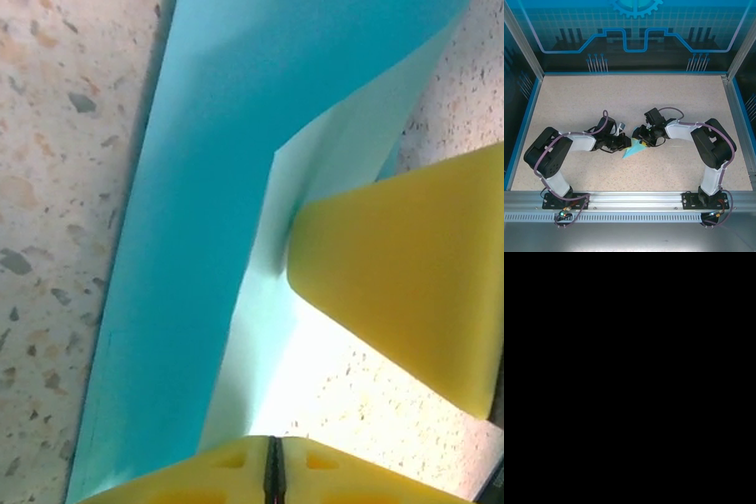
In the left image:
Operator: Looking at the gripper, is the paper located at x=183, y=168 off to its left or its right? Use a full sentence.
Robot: To center on the paper located at x=183, y=168, the arm must translate left.
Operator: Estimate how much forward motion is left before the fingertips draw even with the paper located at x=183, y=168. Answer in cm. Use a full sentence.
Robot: In the gripper's forward direction, the gap from the tips to the paper located at x=183, y=168 measures 2.3 centimeters.
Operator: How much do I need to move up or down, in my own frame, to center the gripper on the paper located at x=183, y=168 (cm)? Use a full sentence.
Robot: The tool-frame vertical offset from the gripper line to the paper located at x=183, y=168 comes out to 5.0 centimeters up.
